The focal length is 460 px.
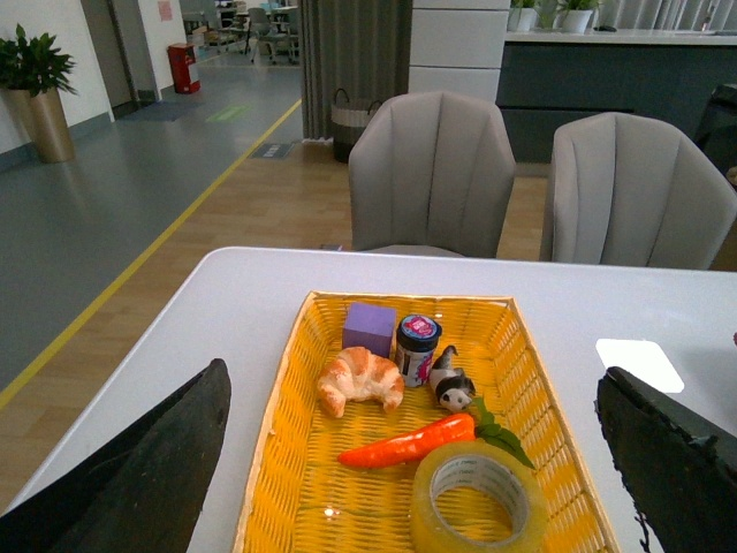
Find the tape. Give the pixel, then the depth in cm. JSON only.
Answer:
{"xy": [477, 502], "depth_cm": 43.0}

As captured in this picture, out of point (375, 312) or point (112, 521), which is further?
point (375, 312)

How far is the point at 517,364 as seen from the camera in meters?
0.540

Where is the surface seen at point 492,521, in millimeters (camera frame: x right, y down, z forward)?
(113, 217, 414)

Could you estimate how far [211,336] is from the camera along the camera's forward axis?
0.652m

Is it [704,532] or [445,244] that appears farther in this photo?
[445,244]

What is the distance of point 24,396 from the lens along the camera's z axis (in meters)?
1.517

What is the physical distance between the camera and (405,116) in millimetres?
1209

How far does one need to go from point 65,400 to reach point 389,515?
150.4 cm

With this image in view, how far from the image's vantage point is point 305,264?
0.828 m

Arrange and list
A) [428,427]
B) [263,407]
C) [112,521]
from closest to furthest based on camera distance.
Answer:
[112,521] → [428,427] → [263,407]

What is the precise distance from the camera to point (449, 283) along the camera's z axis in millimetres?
776

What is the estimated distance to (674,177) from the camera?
108.3 cm

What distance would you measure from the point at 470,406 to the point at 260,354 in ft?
0.935

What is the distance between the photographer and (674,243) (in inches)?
43.89

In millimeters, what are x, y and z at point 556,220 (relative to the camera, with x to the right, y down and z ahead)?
(435, -143, 1056)

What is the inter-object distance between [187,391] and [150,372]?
1.859 ft

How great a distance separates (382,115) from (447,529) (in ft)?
3.471
